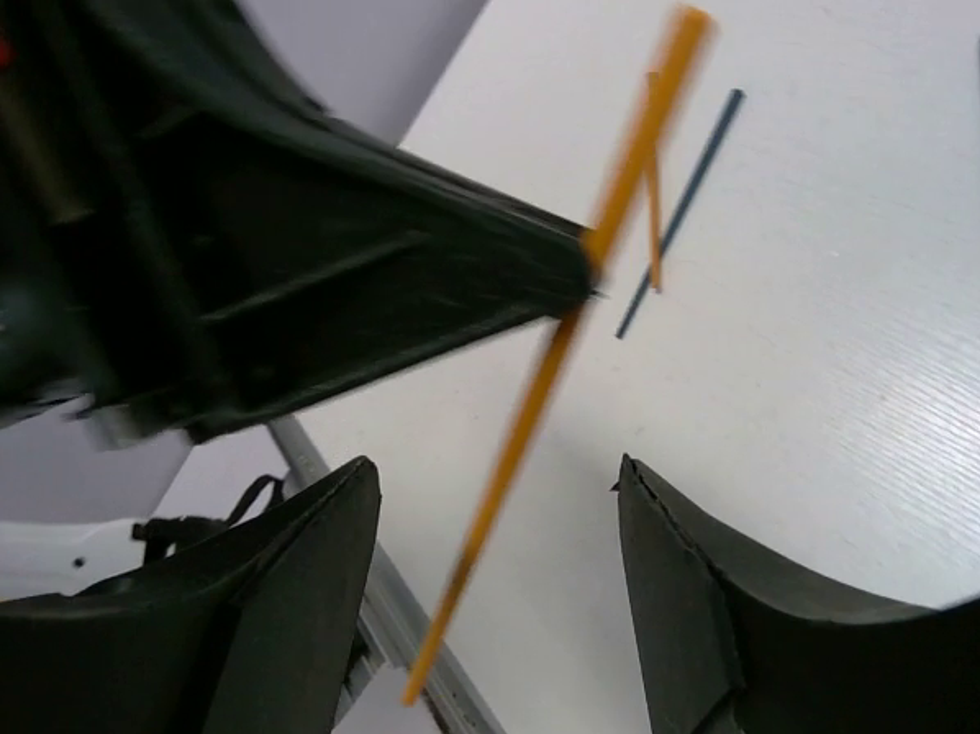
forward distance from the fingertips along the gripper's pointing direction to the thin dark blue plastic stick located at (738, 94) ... 14.2 in
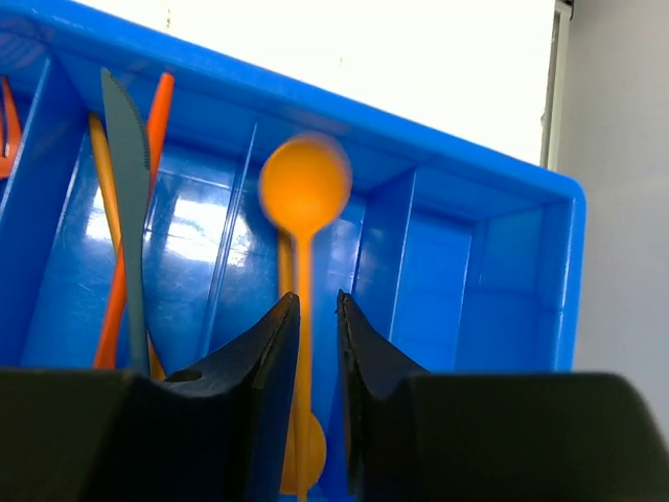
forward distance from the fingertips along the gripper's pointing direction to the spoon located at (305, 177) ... 2.7 in
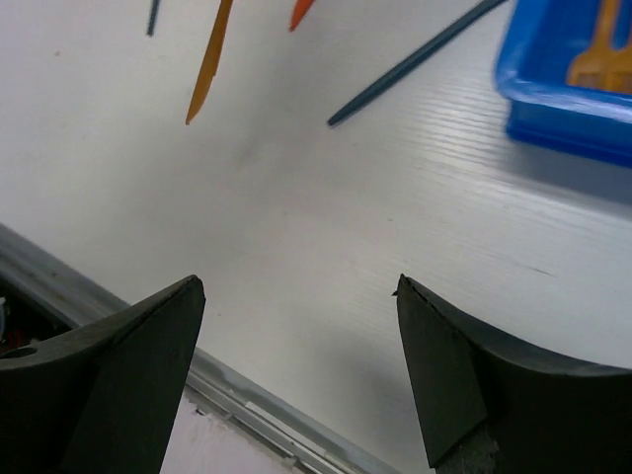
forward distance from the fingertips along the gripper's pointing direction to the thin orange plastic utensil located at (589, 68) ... 4.7 in
